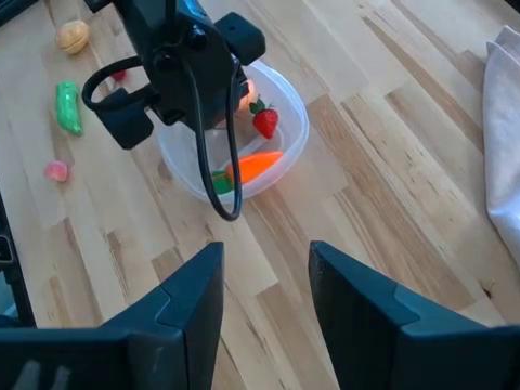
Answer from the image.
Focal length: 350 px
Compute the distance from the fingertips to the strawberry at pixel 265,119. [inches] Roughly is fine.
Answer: approximately 13 inches
